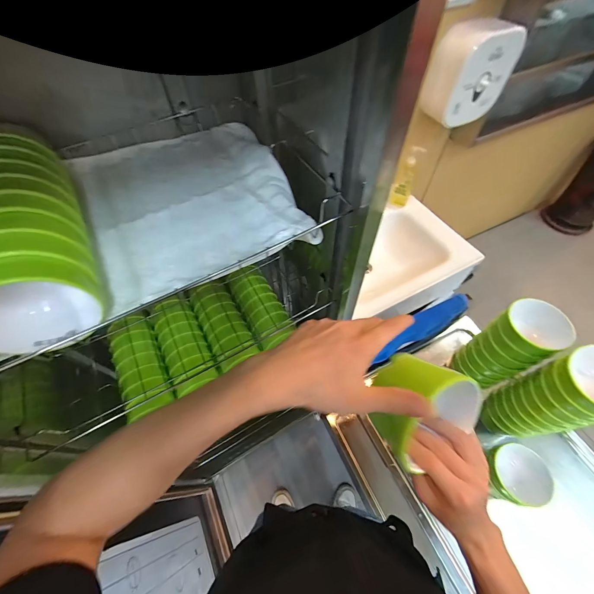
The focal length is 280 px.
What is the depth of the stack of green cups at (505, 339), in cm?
58.9
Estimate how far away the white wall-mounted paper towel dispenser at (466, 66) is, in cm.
79.8
